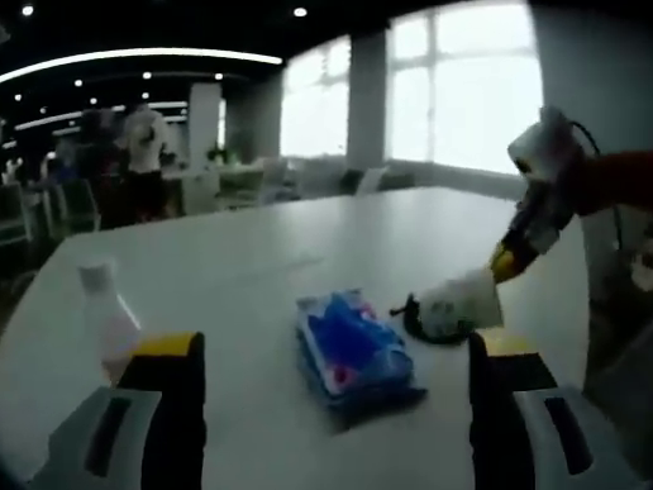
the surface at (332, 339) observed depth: 0.30 meters.
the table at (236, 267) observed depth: 0.55 meters.
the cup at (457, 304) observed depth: 0.23 meters.
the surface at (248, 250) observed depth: 0.65 meters.
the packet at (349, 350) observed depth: 0.27 meters.
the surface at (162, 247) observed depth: 0.64 meters.
